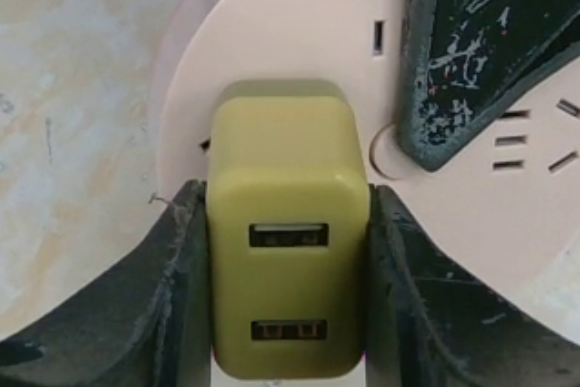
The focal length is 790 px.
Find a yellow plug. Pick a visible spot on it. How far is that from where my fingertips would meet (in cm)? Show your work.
Where the fingertips would meet: pixel (292, 204), depth ≈ 14.9 cm
Yellow plug: pixel (288, 193), depth ≈ 12.0 cm
Ahead = object depth − fingertip depth = 12.0 − 14.9 = -2.9 cm
Right of the fingertips ≈ -0.1 cm
Down from the fingertips ≈ -0.5 cm
Distance = √(ahead² + right² + down²) = √((-2.9)² + (-0.1)² + (-0.5)²) = 2.9 cm
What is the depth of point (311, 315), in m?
0.128
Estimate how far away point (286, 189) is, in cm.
11.9
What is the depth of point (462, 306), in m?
0.089
